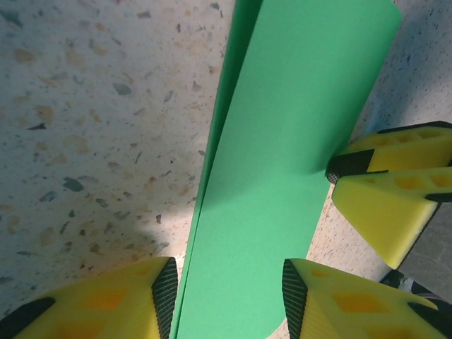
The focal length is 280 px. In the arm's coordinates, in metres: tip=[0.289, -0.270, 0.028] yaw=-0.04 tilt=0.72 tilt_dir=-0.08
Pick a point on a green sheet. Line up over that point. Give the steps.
Green sheet: pixel (316, 53)
Going straight down, the gripper lands at: (198, 240)
Error right in the picture ≈ 0.060 m
Error up in the picture ≈ 0.062 m
Picture right, in the arm's axes = (cos(yaw), sin(yaw)) = (cos(-0.04), sin(-0.04)) = (0.999, -0.040)
Picture up, in the arm's axes = (-sin(yaw), cos(yaw)) = (0.040, 0.999)
Move = error right * picture right + error up * picture up = 0.060 * (0.999, -0.040) + 0.062 * (0.040, 0.999) = (0.062, 0.060) m
Target = tip + move = (0.289, -0.270) + (0.062, 0.060) = (0.351, -0.210) m
Distance to move = sqrt(0.062^2 + 0.060^2) = 0.086 m
Lined up to begin with (within 0.02 m)? 0.086 >= 0.02, so no
